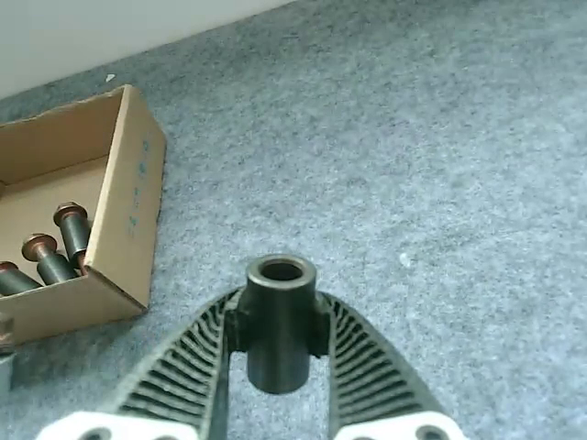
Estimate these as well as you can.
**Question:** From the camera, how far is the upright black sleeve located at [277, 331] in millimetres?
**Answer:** Roughly 110 millimetres

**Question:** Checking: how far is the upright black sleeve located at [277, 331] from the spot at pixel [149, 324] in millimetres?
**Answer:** Roughly 150 millimetres

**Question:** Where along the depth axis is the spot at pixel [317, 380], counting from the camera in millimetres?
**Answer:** Roughly 193 millimetres

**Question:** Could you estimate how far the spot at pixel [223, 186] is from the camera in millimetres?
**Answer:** Roughly 283 millimetres

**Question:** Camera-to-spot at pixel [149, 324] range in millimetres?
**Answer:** Roughly 234 millimetres

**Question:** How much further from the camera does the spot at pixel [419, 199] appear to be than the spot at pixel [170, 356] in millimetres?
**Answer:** Roughly 145 millimetres

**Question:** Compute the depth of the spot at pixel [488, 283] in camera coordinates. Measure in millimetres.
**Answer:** Roughly 199 millimetres

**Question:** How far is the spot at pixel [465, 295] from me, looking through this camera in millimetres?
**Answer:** Roughly 199 millimetres

